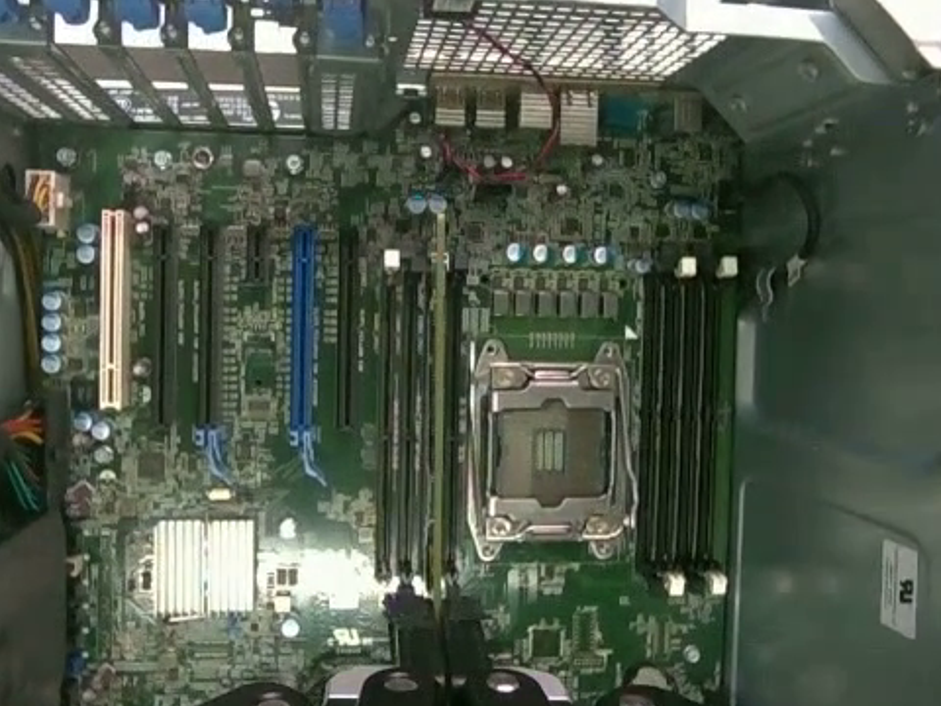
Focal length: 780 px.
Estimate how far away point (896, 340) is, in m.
0.261
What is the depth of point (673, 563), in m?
0.365
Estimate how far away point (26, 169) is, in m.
0.339
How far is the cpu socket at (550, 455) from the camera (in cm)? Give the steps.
True span ≈ 8.2 cm
Endpoints: (550, 363), (550, 540)
Span in pixels = 540 − 363 = 177 px
Depth = focal length × true span ÷ span in pixels = 780 × 8.2 ÷ 177 = 36.1 cm
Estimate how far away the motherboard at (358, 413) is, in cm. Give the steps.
True span ≈ 30.2 cm
Endpoints: (72, 437), (727, 384)
Span in pixels = √((727 − 72)² + (437 − 384)²) = 657 px
Depth = focal length × true span ÷ span in pixels = 780 × 30.2 ÷ 657 = 35.9 cm
